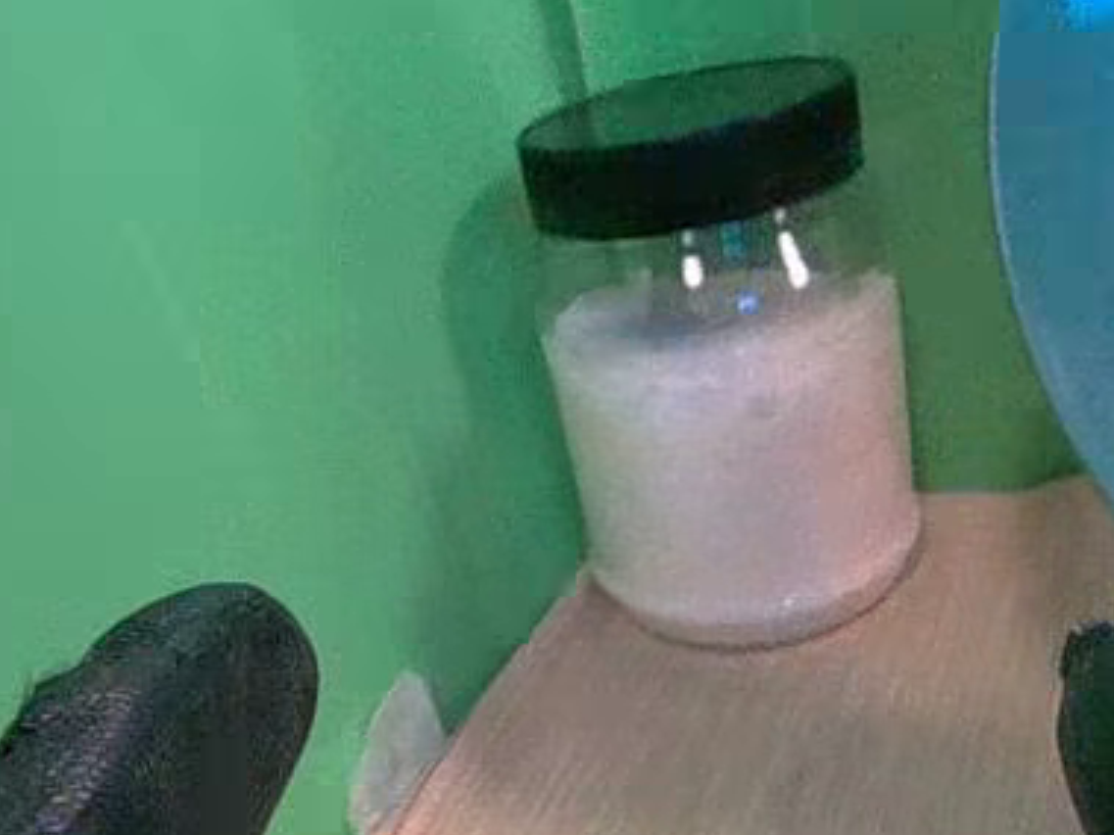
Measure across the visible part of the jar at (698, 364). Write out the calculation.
Physical size ≈ 10.4 cm
Endpoints: (557, 391), (898, 326)
Apparent size = √((898 − 557)² + (391 − 326)²) = 347 px
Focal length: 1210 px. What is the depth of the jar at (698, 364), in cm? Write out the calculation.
Depth = focal length × physical size ÷ apparent size = 1210 × 10.4 ÷ 347 = 36.3 cm
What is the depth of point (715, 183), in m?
0.309
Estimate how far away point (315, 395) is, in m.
0.322
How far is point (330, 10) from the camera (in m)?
0.325
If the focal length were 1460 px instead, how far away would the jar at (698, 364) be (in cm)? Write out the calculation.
Depth = focal length × physical size ÷ apparent size = 1460 × 10.4 ÷ 347 = 43.8 cm
